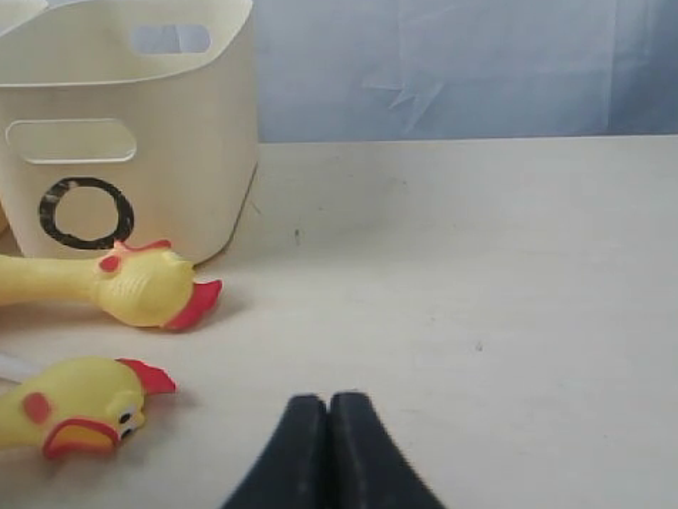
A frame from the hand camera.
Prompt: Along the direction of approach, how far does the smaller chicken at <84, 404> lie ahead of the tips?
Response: Estimated 19.5 centimetres.

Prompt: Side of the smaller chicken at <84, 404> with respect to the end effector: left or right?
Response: Pretty sure it's left.

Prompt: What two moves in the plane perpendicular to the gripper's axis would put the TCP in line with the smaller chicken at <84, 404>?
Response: You'd move 11.5 centimetres left and 11.4 centimetres down.

